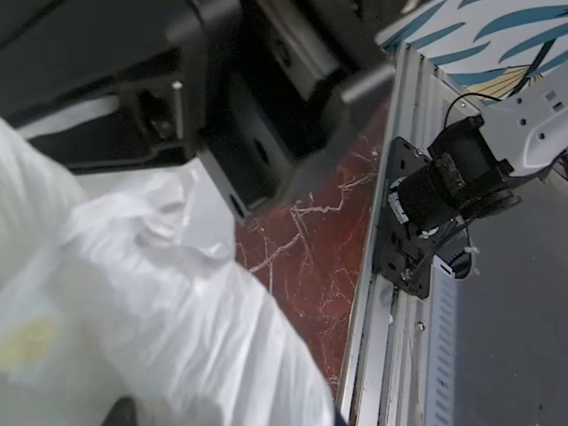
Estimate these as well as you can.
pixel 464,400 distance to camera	0.537 meters
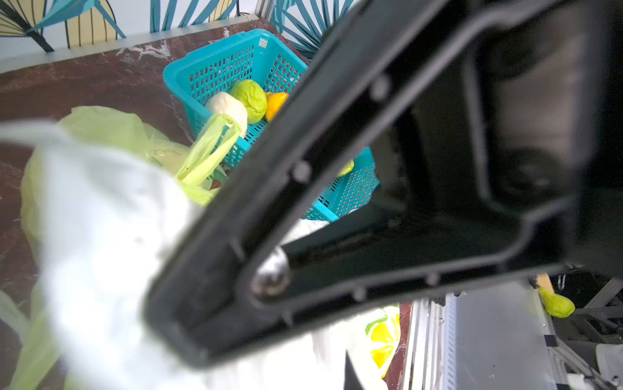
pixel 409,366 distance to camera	0.390 meters
